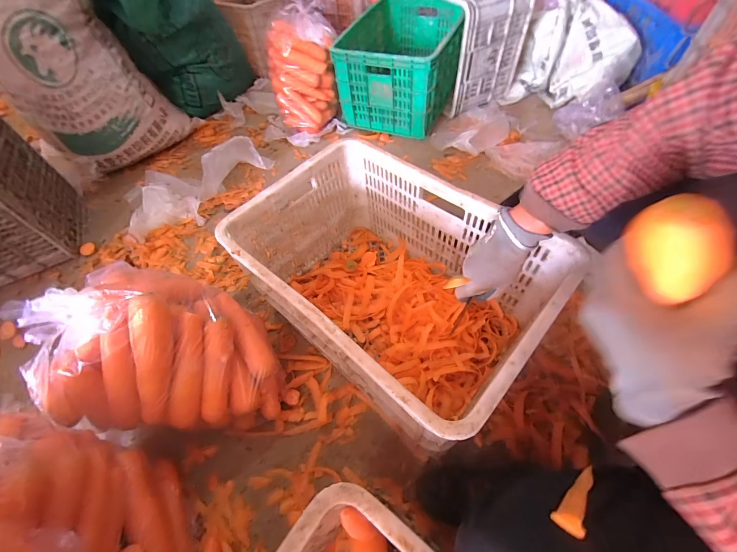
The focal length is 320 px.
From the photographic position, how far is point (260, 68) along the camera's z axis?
4.670 ft

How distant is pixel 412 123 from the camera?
107.2cm

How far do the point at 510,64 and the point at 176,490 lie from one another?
1.509 metres

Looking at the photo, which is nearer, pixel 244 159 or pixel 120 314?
pixel 120 314

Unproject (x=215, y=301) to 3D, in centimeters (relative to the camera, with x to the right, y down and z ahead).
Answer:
(-28.7, 4.8, 59.3)

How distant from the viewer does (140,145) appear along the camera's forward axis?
106.9cm

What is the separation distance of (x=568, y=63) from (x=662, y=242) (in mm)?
1211

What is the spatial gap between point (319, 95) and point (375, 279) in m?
0.733

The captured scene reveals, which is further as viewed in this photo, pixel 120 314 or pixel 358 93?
pixel 358 93

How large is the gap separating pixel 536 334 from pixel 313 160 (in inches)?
20.26

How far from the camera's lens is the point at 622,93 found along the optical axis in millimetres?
952

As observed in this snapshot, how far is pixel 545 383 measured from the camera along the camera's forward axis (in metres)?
0.628

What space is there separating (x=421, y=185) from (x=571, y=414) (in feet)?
1.730

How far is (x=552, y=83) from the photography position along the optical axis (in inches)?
43.86

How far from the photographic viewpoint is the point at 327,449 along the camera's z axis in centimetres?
58.7

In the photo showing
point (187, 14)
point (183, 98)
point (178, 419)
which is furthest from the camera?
point (183, 98)

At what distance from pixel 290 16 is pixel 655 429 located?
4.213 feet

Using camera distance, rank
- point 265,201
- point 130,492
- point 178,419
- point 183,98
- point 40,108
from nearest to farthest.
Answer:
point 130,492 → point 178,419 → point 265,201 → point 40,108 → point 183,98

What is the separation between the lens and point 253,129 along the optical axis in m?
1.239

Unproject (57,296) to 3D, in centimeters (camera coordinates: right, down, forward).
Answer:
(-46.1, 3.0, 46.8)

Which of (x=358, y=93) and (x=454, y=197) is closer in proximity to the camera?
(x=454, y=197)

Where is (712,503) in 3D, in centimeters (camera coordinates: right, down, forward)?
(20.1, 13.3, 18.5)

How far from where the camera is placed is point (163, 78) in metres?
1.135
